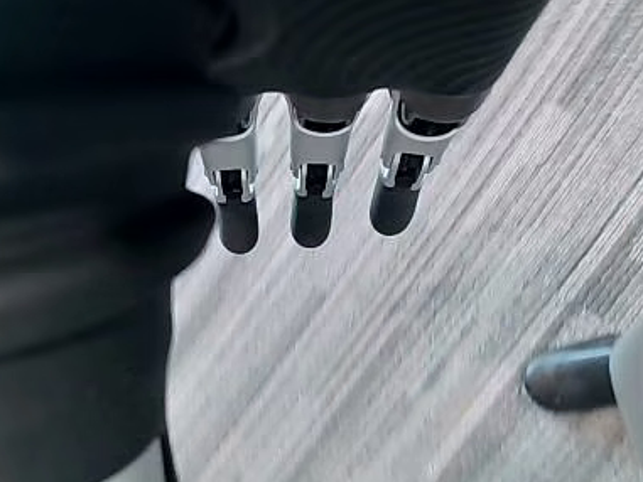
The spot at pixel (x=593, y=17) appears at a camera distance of 0.585 m.
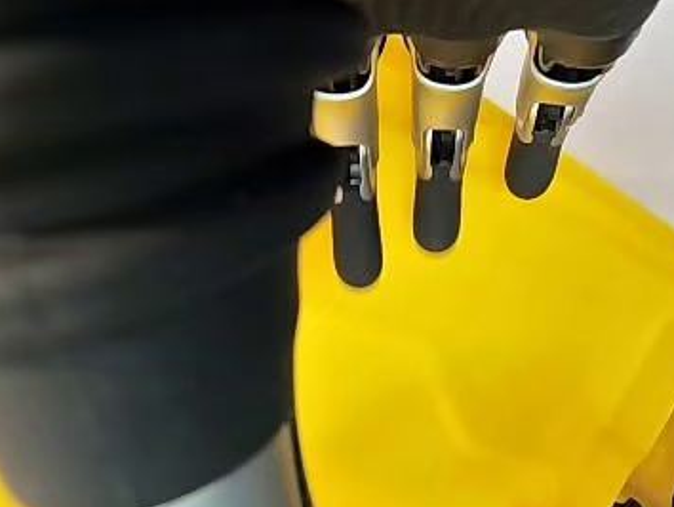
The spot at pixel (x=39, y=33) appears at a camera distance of 0.047 m.
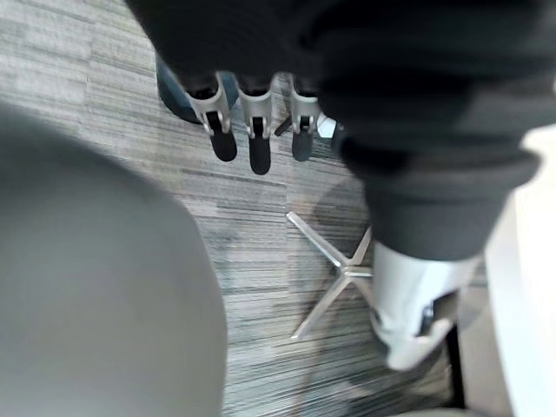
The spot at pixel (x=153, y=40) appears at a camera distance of 0.073 m.
